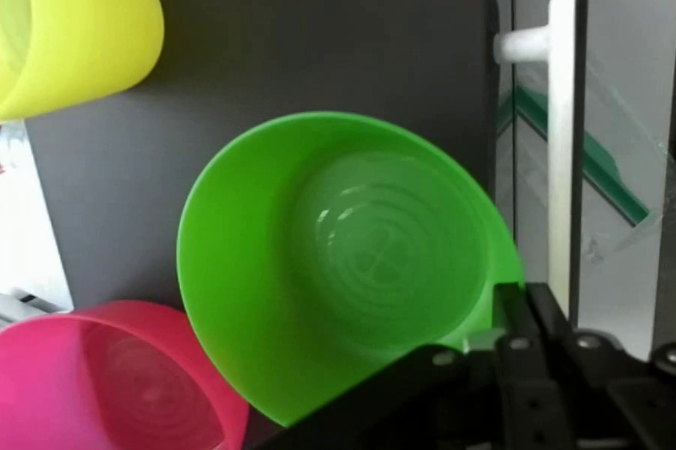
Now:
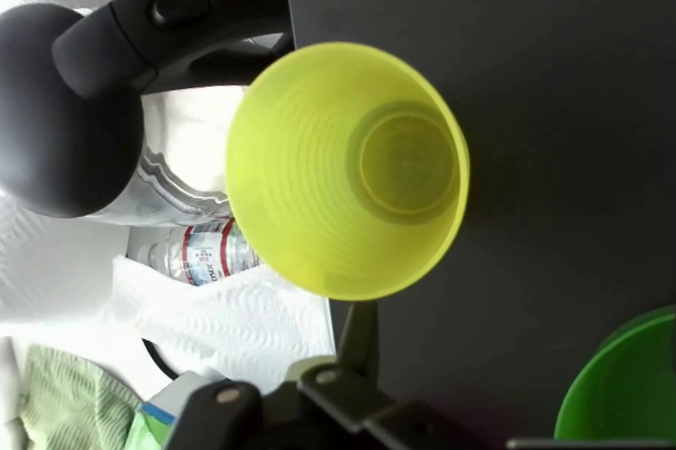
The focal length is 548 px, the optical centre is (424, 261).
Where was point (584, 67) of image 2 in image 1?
out of view
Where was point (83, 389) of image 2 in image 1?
out of view
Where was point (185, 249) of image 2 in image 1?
out of view
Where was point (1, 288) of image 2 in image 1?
out of view
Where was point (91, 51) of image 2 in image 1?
out of view
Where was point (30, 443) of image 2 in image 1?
out of view
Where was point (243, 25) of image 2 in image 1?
out of view
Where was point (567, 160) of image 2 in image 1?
[273, 24]
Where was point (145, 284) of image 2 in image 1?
out of view
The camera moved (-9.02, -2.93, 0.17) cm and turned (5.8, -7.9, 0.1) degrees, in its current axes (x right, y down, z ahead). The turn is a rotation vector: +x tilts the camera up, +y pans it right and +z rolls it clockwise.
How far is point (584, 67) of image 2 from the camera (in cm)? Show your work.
In image 1: out of view, so can't triangulate
Estimated depth: about 22.5 cm
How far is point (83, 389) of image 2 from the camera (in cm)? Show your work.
In image 1: out of view, so can't triangulate
Estimated depth: about 56.6 cm
